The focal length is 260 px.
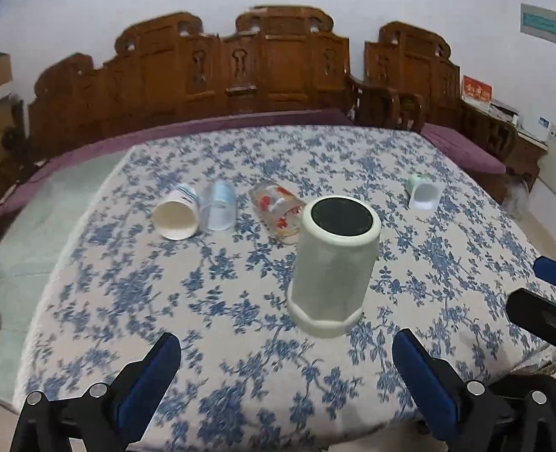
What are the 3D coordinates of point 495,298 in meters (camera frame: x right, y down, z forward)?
(0.334, 0.099, 0.291)

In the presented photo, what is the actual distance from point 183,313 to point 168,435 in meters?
0.148

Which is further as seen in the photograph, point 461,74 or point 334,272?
point 461,74

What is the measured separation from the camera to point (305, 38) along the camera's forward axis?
1184mm

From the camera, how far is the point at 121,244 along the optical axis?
390mm

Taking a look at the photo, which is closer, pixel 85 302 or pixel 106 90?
pixel 85 302

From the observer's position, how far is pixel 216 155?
2.110 feet

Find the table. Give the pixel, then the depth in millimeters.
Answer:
[245,397], 217 millimeters

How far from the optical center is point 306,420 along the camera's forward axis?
198mm

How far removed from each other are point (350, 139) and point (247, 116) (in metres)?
0.731

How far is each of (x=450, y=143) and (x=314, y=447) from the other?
4.380ft

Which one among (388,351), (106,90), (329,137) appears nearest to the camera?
(388,351)

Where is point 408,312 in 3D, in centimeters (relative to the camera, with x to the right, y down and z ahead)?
(16.4, 10.5, 28.8)

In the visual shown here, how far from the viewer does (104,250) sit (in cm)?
38.1

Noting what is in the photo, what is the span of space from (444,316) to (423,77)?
1.614 meters

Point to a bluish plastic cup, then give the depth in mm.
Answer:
[219, 208], 388 mm

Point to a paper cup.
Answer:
(176, 218)

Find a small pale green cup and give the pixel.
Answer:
[423, 193]

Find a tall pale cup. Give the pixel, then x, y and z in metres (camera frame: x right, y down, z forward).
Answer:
(333, 268), at (0.045, 0.034, 0.209)

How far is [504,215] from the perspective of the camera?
18.25 inches

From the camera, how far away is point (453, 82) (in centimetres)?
127.3

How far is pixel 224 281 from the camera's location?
334mm
